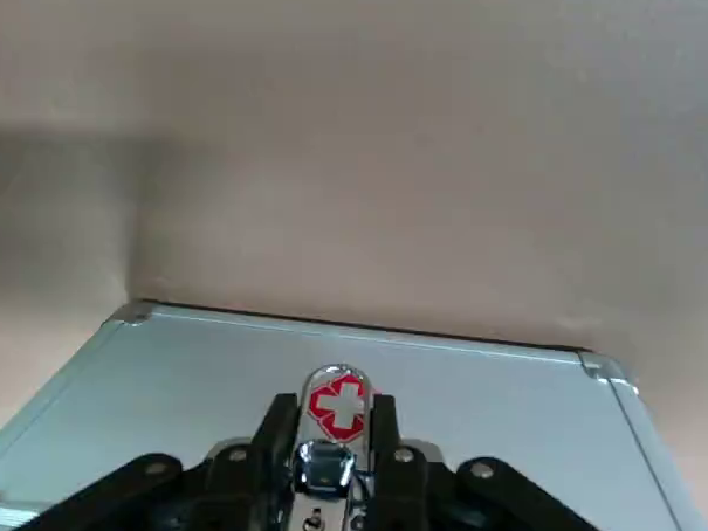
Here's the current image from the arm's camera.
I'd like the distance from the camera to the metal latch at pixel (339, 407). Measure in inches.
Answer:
6.4
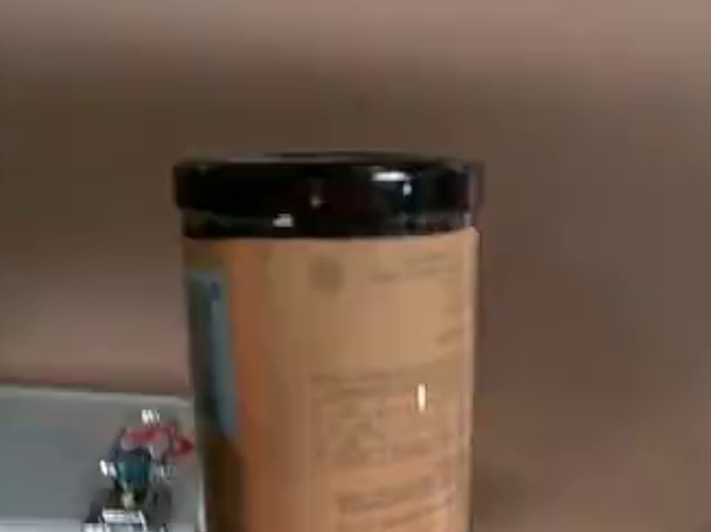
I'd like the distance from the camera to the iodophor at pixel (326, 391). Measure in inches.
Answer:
4.2
